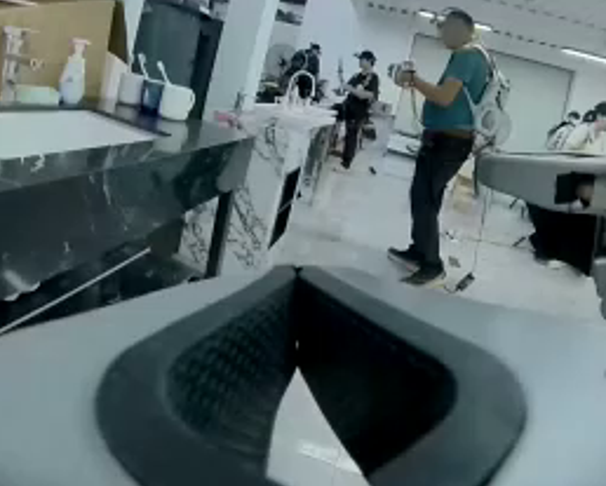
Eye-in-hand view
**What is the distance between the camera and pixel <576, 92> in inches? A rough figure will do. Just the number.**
155

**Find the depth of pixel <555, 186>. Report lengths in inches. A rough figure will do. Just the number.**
8

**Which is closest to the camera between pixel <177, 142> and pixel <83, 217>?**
pixel <83, 217>

